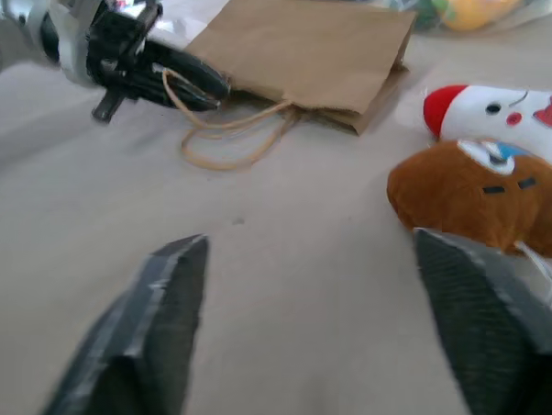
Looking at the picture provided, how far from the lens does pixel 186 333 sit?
0.08 m

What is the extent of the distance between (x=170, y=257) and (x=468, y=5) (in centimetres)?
54.1

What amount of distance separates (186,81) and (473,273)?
0.892 ft

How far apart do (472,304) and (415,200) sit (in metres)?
0.13

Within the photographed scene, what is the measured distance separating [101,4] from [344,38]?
0.21m

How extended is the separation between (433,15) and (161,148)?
41.1 cm

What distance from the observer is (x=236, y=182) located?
28.2 centimetres

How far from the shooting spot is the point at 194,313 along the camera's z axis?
86 mm

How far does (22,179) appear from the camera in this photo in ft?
0.98

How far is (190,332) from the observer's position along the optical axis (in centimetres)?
8.2

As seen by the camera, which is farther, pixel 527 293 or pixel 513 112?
pixel 513 112

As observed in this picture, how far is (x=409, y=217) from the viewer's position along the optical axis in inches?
8.16

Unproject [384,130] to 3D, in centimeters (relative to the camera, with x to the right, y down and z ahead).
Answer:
(9.7, -6.8, 32.1)

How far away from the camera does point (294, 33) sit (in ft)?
1.19

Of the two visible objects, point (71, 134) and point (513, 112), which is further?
point (71, 134)

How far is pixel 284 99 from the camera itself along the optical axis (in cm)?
31.9

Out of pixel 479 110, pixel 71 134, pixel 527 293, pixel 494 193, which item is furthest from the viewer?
pixel 71 134

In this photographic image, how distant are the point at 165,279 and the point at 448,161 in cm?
17.1

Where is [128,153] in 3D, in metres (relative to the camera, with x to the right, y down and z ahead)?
(-0.131, -0.048, 0.320)

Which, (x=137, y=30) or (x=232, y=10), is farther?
(x=232, y=10)

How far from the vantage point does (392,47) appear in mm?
331

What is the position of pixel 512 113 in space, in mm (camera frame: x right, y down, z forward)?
(154, -61, 232)

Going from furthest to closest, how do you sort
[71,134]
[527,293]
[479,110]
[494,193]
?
[71,134] > [479,110] > [494,193] > [527,293]
